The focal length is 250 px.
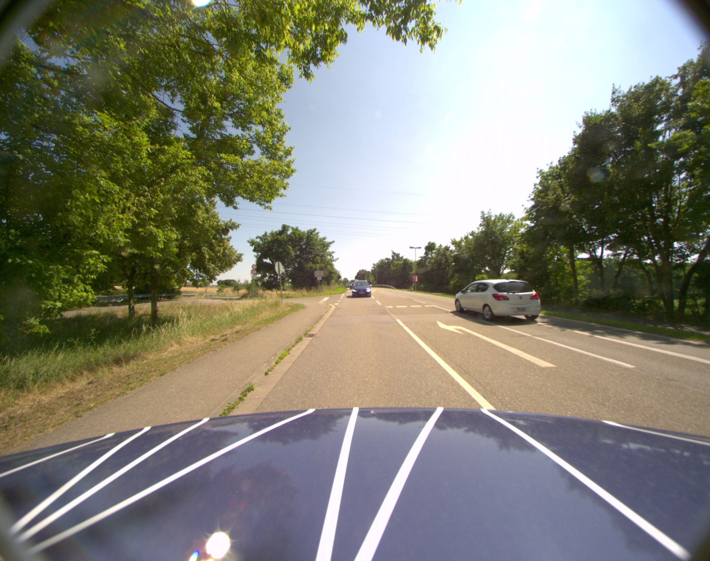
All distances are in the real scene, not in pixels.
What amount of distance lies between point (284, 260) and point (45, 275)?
28.3 metres

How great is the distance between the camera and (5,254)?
3.32 m

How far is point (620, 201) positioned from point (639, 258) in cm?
316

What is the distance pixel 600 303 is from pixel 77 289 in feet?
67.0

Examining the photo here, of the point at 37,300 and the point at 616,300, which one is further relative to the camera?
the point at 616,300

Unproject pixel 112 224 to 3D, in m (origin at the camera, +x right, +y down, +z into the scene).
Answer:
(-4.28, -1.03, 4.37)

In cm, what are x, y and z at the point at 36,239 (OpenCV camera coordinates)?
(-474, -66, 370)

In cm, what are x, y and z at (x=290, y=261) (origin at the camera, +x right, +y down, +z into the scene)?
(-875, -291, 3327)

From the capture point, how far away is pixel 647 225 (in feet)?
38.0

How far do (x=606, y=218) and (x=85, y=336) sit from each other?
2260cm

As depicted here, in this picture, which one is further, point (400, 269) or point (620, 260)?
point (400, 269)

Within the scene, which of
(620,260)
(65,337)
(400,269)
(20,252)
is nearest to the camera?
(20,252)

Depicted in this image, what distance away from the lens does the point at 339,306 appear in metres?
16.3

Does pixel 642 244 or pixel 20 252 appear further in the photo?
pixel 642 244

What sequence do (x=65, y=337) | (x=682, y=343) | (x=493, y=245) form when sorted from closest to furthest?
(x=682, y=343)
(x=65, y=337)
(x=493, y=245)

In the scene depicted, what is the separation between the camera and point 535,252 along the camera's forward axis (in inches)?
706

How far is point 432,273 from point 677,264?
112ft

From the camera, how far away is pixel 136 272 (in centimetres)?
999

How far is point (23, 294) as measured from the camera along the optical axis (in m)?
3.39

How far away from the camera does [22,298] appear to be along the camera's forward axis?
3778 millimetres

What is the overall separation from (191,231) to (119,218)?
2.03m

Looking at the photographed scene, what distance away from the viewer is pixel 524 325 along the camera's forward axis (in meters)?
7.08

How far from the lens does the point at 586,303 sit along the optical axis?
1439 cm
